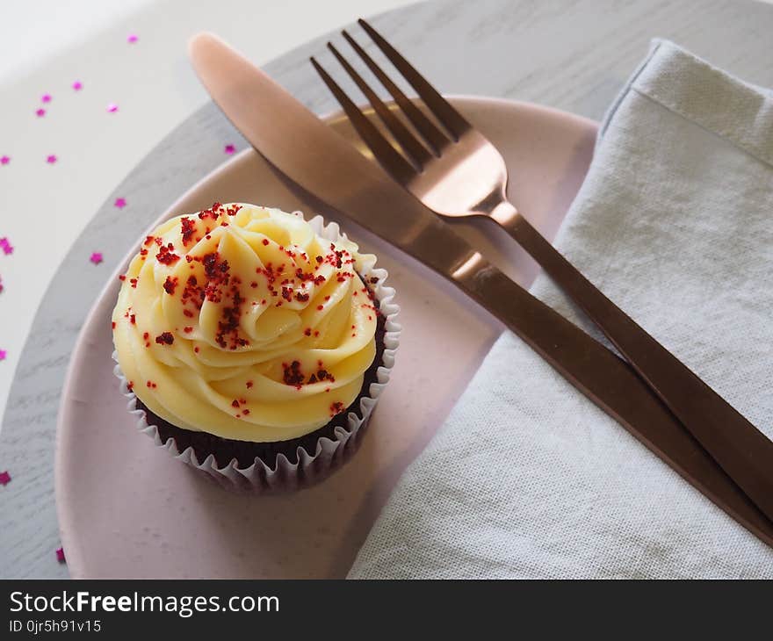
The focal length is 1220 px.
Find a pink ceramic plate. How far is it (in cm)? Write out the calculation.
Location: (336, 511)
Endpoints: (77, 577), (591, 142)
Size in the image = sqrt((591 - 77)^2 + (577 - 142)^2) = 673 px
True size ≈ 17.7 cm
Distance from the camera = focal length * true size / size in the image = 1220 * 17.7 / 673 = 32.1 cm
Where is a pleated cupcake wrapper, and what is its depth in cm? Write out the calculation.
Location: (326, 444)
Endpoints: (220, 484), (397, 313)
Size in the image = sqrt((397 - 220)^2 + (484 - 313)^2) = 246 px
True size ≈ 6.2 cm
Distance from the camera = focal length * true size / size in the image = 1220 * 6.2 / 246 = 30.7 cm
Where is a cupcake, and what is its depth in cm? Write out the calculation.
Location: (252, 342)
Endpoints: (160, 226), (344, 458)
Size in the image = sqrt((344 - 160)^2 + (458 - 226)^2) = 296 px
True size ≈ 7.0 cm
Distance from the camera = focal length * true size / size in the image = 1220 * 7.0 / 296 = 28.9 cm
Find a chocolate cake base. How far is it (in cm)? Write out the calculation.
Location: (263, 450)
Endpoints: (181, 451), (376, 381)
Size in the image = sqrt((376 - 181)^2 + (451 - 381)^2) = 207 px
True size ≈ 5.1 cm
Distance from the camera = focal length * true size / size in the image = 1220 * 5.1 / 207 = 30.1 cm
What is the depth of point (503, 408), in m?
0.306
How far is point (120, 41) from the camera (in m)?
0.413
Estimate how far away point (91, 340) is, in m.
0.326
